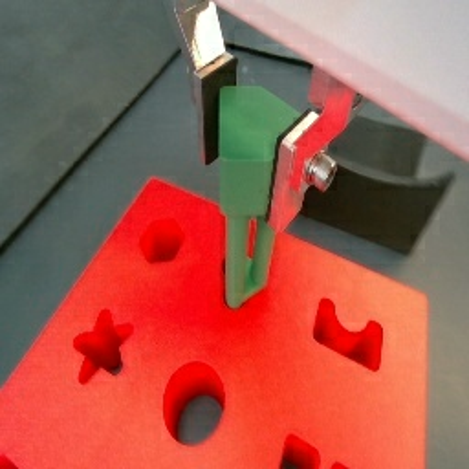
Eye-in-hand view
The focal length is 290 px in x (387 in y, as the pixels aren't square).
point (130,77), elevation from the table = 0.020 m.
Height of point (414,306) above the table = 0.048 m.
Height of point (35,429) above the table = 0.050 m.
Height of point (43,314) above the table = 0.000 m.
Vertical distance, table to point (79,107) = 0.031 m.
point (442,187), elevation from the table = 0.065 m.
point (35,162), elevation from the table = 0.026 m.
